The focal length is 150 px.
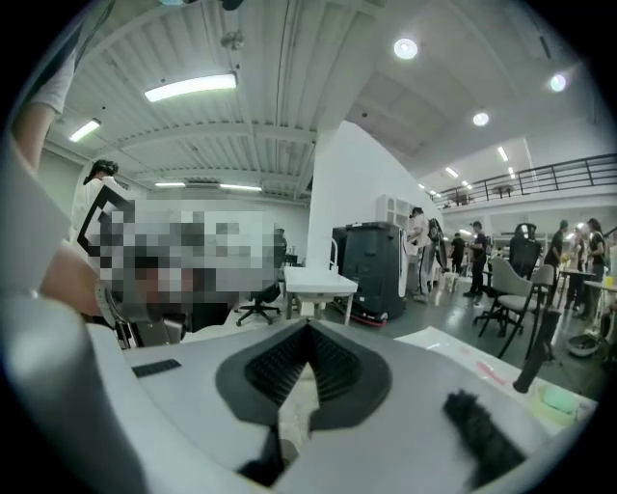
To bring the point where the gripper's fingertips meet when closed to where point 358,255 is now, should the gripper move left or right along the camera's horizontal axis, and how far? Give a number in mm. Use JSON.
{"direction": "right", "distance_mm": 498}

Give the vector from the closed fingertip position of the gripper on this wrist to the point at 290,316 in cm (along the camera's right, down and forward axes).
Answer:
(-12.2, 37.7, 75.7)

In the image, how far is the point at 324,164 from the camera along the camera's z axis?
5.304ft

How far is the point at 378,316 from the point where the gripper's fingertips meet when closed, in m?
1.43

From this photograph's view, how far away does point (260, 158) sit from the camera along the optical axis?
277.3cm

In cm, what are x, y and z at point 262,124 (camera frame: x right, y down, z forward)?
(-74.0, -190.0, 176.1)

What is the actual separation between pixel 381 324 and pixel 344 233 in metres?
1.20

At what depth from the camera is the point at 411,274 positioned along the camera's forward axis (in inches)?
99.27

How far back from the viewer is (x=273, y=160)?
2848 mm

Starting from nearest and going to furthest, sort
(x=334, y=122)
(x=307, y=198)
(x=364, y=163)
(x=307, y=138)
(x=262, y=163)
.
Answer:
(x=334, y=122), (x=307, y=138), (x=364, y=163), (x=262, y=163), (x=307, y=198)

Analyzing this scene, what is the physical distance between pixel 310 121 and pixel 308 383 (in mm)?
3018

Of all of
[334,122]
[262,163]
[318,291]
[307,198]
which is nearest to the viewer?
[318,291]

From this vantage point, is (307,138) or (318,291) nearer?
(318,291)

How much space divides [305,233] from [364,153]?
2.82 meters

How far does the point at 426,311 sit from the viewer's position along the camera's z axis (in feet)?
5.03

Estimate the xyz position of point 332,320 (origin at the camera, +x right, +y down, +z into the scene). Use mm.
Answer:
(211, 719, 1358)

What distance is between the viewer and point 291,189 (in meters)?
4.35

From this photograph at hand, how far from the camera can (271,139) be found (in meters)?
2.17

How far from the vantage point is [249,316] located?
1.75 meters

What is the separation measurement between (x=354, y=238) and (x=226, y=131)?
244.3cm

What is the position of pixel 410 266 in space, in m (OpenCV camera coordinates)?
(1.909, 0.343, 2.468)

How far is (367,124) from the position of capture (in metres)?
4.31

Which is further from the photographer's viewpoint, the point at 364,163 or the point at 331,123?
the point at 364,163

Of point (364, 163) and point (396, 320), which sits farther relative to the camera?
point (364, 163)

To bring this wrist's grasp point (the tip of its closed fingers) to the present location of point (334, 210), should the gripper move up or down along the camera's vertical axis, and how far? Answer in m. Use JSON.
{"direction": "up", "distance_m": 0.502}

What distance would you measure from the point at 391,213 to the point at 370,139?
1812 mm

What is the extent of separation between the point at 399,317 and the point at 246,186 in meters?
4.31
